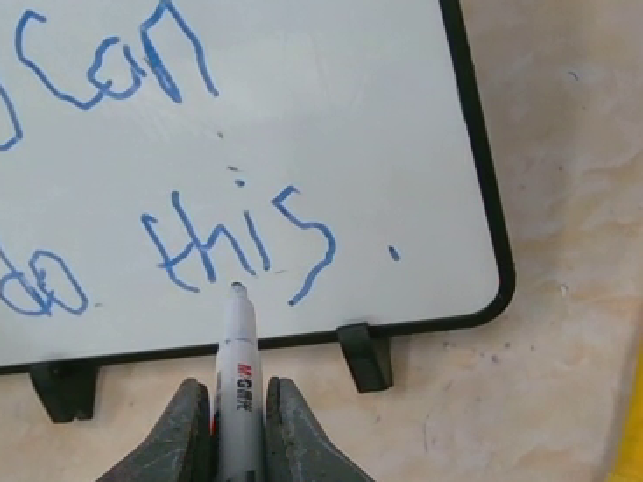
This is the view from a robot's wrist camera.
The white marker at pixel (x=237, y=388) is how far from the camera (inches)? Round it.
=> Approximately 5 inches.
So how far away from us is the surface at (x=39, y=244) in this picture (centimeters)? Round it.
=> It's roughly 32 centimeters from the lens.
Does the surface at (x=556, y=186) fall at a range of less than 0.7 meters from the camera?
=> yes
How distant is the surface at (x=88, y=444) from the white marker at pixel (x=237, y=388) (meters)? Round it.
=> About 0.26 meters.
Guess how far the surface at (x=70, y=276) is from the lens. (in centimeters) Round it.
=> Close to 33 centimeters.
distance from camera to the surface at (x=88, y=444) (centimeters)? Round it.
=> Estimated at 36 centimeters.
